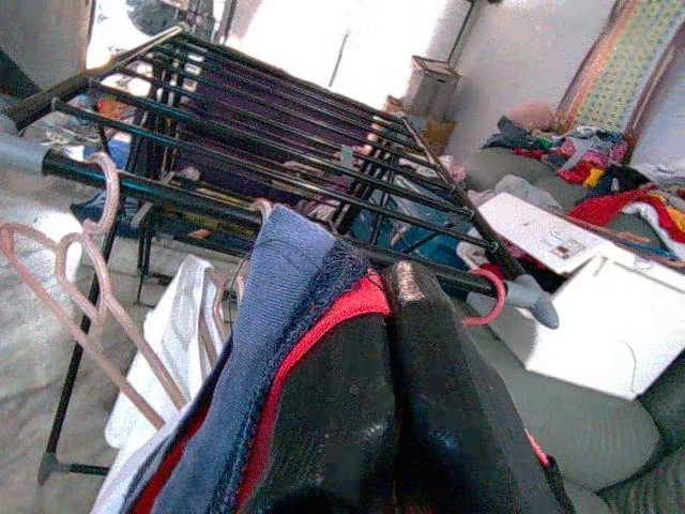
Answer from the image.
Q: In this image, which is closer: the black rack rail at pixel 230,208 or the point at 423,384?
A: the point at 423,384
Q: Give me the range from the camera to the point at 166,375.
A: 0.35 meters
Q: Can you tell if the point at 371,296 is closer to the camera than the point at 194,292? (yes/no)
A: yes
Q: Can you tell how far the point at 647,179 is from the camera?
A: 1.27 meters
